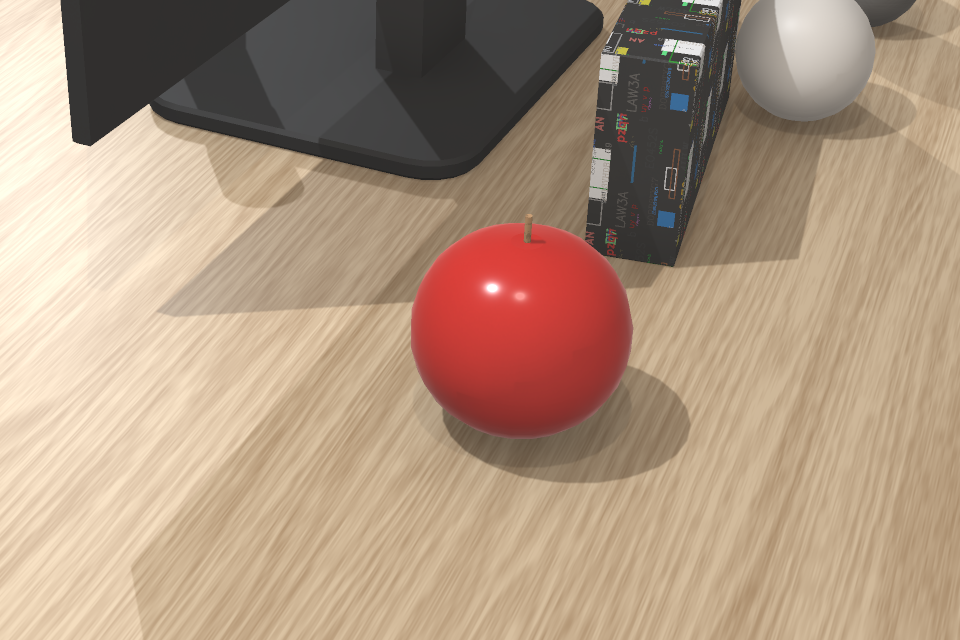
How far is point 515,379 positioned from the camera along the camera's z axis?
0.606m

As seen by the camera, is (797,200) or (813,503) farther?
(797,200)

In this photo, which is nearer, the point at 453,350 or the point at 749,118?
the point at 453,350

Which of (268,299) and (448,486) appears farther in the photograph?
(268,299)

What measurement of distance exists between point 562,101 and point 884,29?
0.690ft

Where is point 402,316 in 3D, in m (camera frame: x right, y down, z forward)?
(-0.031, -0.001, 0.715)

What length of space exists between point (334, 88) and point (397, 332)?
203 millimetres

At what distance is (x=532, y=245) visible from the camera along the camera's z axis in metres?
0.621

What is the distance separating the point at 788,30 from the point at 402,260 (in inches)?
8.90

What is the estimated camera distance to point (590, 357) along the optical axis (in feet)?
2.007

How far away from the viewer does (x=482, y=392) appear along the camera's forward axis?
61.2 cm

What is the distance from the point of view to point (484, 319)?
0.606m

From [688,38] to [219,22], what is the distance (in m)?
0.191

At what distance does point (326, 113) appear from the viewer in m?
0.844

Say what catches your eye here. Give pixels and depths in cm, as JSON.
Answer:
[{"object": "box", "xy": [657, 123], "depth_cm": 72.4}]

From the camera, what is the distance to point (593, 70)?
3.025 ft

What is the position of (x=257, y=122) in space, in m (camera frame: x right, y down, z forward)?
(-0.103, -0.091, 0.833)

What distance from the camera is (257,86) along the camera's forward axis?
2.839 ft
